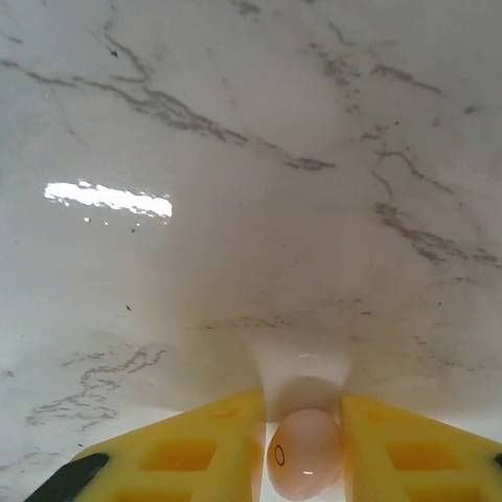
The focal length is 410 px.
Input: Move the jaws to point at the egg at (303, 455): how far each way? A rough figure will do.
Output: Translate 0 mm right and 1 mm down.
